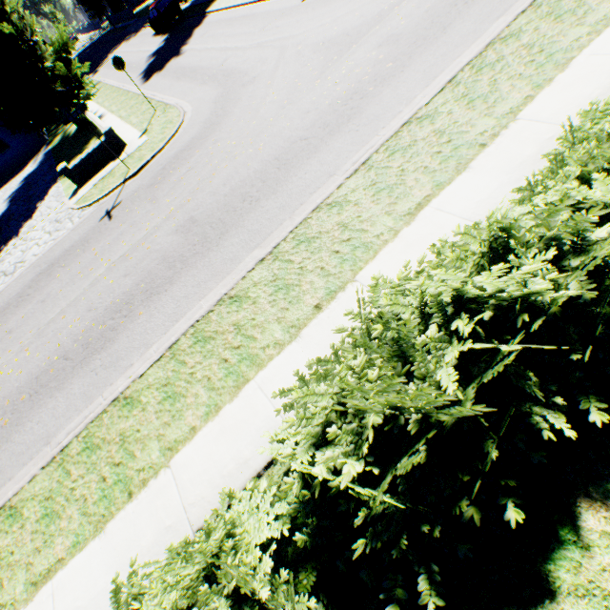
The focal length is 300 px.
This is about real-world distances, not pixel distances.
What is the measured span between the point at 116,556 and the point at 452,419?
4.84 meters

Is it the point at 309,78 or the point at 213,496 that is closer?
the point at 213,496

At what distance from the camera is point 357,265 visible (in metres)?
5.04

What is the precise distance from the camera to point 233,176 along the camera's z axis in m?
8.52

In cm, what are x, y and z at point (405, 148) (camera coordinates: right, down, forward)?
(199, -311, 605)

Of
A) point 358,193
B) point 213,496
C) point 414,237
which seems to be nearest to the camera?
point 213,496

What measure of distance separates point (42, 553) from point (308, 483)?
195 inches

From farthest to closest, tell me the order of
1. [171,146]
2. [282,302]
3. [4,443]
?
[171,146]
[4,443]
[282,302]

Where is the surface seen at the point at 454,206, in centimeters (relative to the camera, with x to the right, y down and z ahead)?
(238, -158, 487)

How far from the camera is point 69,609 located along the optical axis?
13.4 ft

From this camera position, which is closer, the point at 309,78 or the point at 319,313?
the point at 319,313

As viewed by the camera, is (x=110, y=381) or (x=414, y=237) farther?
(x=110, y=381)

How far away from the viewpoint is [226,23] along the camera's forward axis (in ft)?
62.2

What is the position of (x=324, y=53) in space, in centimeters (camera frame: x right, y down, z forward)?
(66, -848, 1030)

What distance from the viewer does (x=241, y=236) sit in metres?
6.95

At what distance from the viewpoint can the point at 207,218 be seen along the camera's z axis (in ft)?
26.1

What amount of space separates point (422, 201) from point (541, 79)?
3255 mm

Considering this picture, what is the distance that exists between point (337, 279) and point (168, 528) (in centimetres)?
427

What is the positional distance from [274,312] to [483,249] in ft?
10.6

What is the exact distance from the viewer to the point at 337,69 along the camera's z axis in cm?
930

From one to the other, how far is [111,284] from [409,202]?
25.3 feet

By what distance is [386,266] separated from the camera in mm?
4809

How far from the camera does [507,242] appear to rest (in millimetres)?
3320
